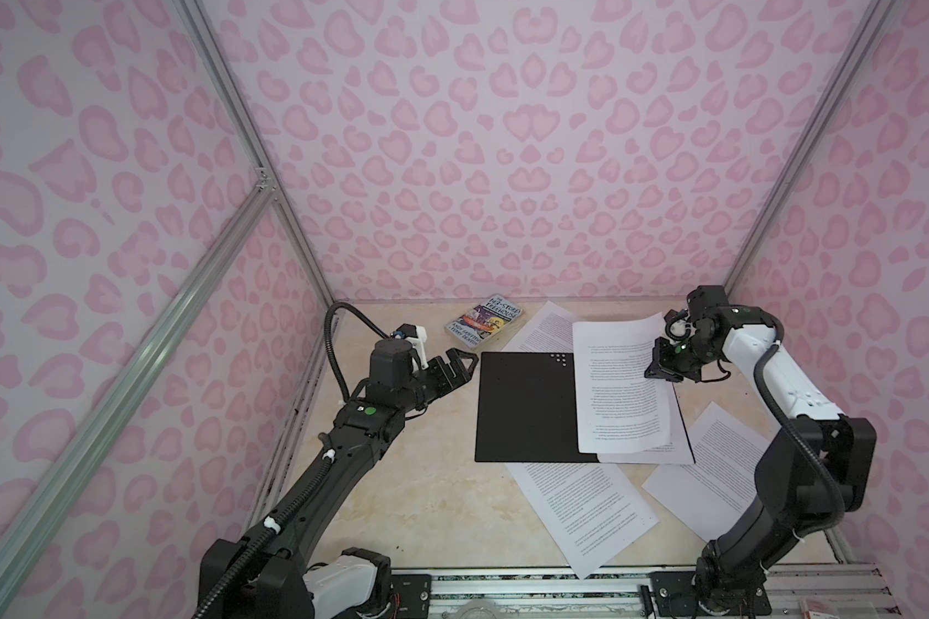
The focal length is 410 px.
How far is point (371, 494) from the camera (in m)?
0.875
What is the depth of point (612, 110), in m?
0.875
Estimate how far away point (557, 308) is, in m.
1.217
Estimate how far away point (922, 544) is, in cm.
69.7
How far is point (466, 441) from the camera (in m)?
0.949
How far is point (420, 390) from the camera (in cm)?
68.9
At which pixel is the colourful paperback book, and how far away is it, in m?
(487, 319), 1.159 m
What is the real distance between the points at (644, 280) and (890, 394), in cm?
61.5
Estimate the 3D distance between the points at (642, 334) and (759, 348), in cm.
36.3
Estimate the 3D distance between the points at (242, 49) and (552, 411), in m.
0.970
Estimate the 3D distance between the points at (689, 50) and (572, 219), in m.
0.412
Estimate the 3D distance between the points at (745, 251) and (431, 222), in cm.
84.7
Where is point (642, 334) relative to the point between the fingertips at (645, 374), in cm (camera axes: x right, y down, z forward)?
1.4, -8.6, 5.5
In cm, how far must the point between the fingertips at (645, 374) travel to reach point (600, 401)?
11.1
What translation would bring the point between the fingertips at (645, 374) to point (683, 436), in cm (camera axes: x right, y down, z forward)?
11.3, 15.0, 7.5
